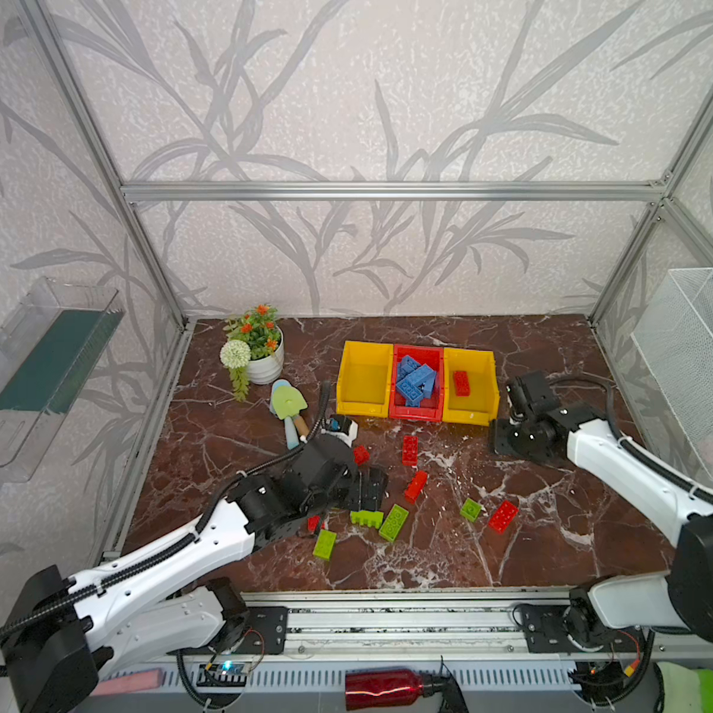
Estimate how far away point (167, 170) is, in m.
0.94
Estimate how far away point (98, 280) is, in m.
0.92
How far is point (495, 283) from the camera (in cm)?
119.2
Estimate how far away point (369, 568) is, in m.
0.82
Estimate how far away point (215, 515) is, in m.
0.52
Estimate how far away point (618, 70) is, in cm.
80.7
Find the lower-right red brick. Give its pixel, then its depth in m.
(503, 517), 0.864 m
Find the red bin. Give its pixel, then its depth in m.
(431, 410), 0.997 m
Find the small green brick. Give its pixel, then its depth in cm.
(471, 510), 87.4 cm
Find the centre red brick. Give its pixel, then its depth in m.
(415, 487), 0.889 m
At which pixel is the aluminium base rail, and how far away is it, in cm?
(494, 620), 77.9 cm
